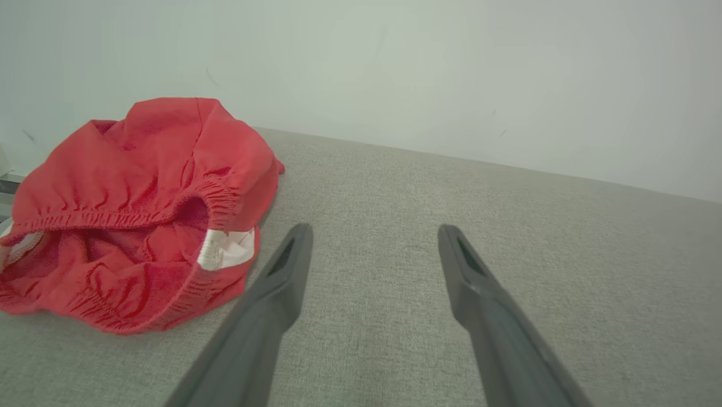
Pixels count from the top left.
How do the surface at (322, 161) and the surface at (268, 110) compare, which is closer to the camera?
The surface at (322, 161).
How do the surface at (19, 143) and the surface at (228, 212) compare, which is closer to the camera?
The surface at (228, 212).
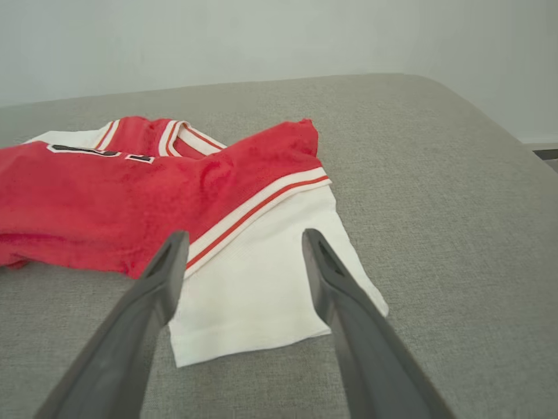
How do the surface at (25, 378) and the surface at (335, 111) compare, which is closer to the camera?
The surface at (25, 378).
How do the surface at (381, 34) and the white sleeve at (260, 273) compare, which is closer to the camera?
The white sleeve at (260, 273).
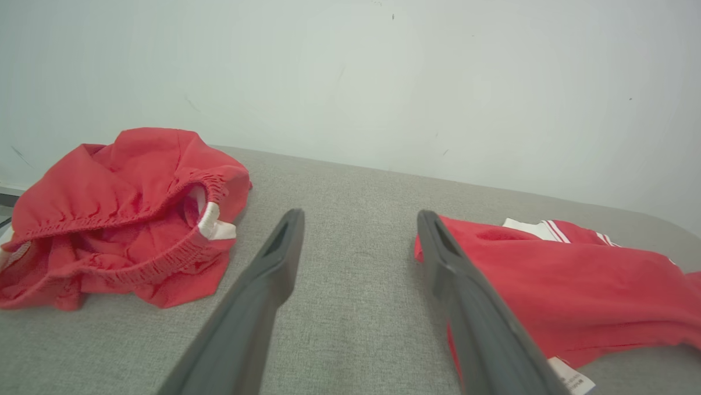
How do the surface at (44, 206) and the surface at (283, 268) compare, which is closer to the camera?
The surface at (283, 268).
How do the surface at (426, 23) and the elastic waistband at (118, 220) compare, which is closer to the camera?
The elastic waistband at (118, 220).
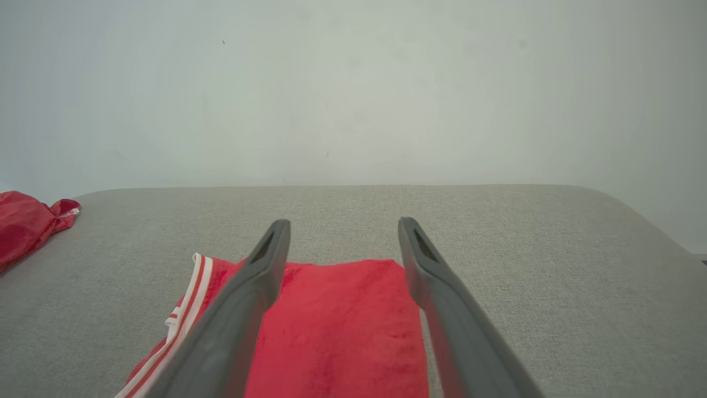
How do the garment at (337, 332) and the surface at (148, 216) compare, which is closer to the camera?
The garment at (337, 332).
How do the surface at (297, 142) and the surface at (233, 257) compare, which is closer to the camera?
The surface at (233, 257).
